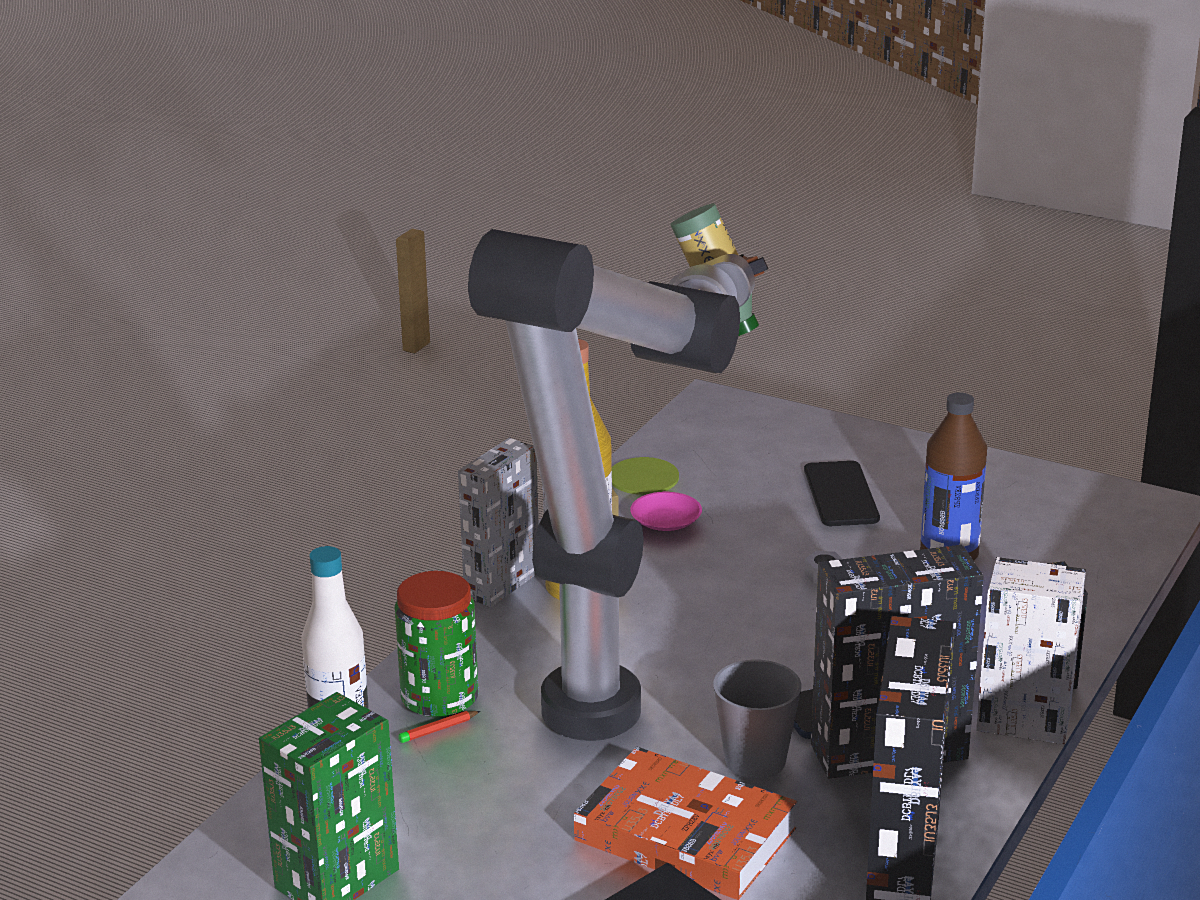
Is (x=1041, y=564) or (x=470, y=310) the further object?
(x=470, y=310)

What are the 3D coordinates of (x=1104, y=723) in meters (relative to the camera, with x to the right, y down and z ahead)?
(0.824, 0.447, 3.622)

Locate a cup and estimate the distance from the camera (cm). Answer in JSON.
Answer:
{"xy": [756, 715], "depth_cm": 213.5}

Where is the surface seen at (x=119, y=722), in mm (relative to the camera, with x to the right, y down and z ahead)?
(-793, 450, 3660)

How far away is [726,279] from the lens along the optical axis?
2.262 m

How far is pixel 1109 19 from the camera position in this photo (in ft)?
17.155

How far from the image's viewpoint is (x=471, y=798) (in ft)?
7.101

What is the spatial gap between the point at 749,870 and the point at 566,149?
406.2cm

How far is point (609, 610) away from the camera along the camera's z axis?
7.216 ft

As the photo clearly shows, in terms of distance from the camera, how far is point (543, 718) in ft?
7.448

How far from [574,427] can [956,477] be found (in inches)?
23.90

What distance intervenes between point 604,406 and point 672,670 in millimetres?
2293

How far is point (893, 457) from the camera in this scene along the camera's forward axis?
9.032ft

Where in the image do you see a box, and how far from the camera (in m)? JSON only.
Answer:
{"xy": [861, 645], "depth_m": 2.114}

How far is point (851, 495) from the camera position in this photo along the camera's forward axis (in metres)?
2.655

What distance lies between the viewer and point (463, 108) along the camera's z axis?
6.205m

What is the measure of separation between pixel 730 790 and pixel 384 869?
1.103 feet

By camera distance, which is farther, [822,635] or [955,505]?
[955,505]
